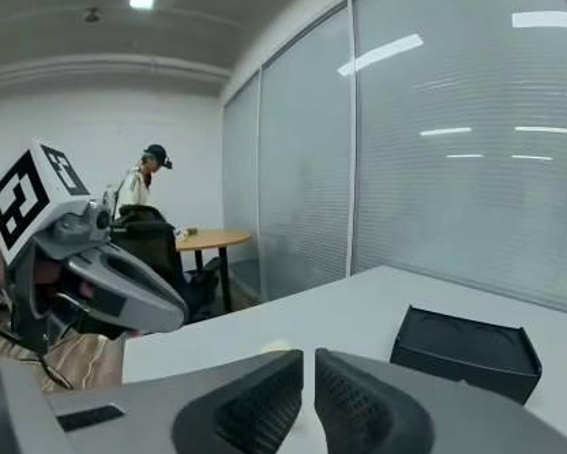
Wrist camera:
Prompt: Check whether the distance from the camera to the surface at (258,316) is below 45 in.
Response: yes

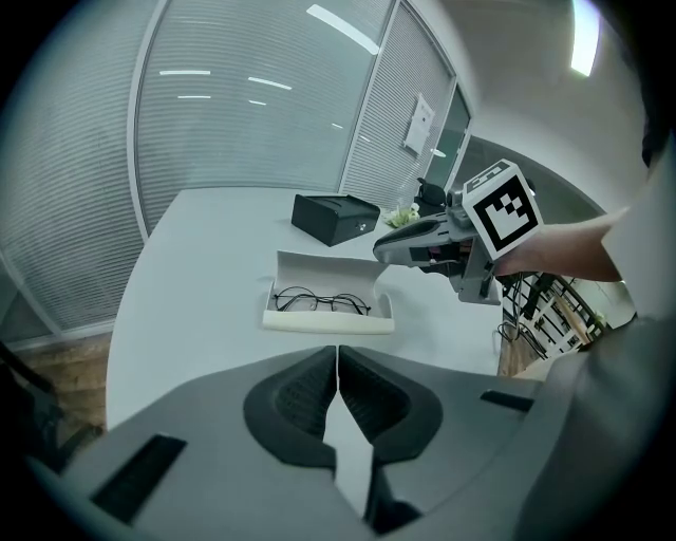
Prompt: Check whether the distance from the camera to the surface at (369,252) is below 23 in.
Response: yes

